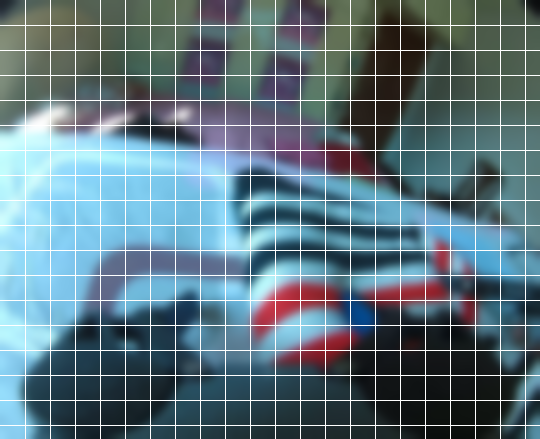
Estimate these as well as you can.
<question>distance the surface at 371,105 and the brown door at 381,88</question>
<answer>27 cm</answer>
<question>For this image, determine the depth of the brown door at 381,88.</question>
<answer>251 cm</answer>
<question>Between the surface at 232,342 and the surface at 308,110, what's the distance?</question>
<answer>248 cm</answer>
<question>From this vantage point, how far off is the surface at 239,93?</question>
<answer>203 cm</answer>
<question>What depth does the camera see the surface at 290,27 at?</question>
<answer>165 cm</answer>
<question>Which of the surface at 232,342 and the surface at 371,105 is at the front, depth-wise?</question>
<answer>the surface at 232,342</answer>
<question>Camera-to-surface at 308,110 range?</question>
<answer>224 cm</answer>
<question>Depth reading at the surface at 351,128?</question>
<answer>285 cm</answer>
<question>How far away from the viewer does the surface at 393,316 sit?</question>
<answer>9 cm</answer>
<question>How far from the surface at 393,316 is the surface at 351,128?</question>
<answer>322 cm</answer>
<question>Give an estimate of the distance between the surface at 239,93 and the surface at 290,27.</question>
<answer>80 cm</answer>
